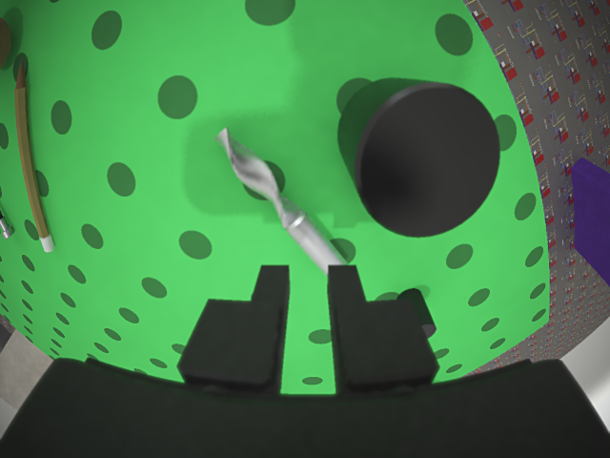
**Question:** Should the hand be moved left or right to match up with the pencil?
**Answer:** The answer is left.

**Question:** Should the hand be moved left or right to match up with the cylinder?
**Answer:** The answer is right.

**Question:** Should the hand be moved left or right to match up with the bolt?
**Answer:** The answer is left.

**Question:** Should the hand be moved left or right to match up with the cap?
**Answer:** The answer is right.

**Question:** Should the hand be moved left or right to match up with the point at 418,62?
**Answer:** The answer is right.

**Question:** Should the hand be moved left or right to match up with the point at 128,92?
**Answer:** The answer is left.

